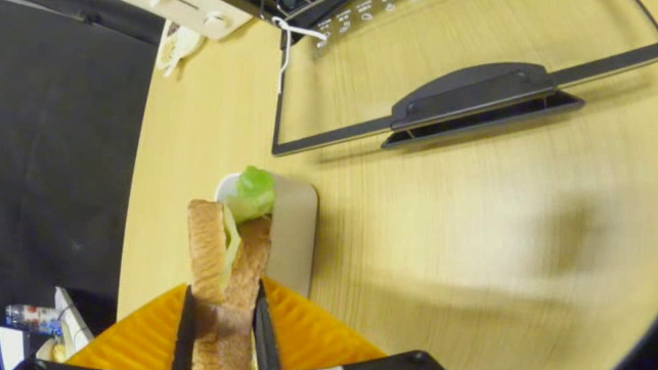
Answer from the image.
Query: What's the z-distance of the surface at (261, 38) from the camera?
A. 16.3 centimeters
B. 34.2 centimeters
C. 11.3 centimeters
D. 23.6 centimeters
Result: B.
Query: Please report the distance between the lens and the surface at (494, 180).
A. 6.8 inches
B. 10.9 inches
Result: A.
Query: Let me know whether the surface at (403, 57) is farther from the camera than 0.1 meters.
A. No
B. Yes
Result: B.
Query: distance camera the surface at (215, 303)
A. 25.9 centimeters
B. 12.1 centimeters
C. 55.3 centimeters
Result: B.
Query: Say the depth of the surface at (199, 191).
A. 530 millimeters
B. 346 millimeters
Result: B.
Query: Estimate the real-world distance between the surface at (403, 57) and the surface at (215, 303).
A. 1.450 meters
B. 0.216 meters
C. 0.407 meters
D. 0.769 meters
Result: B.
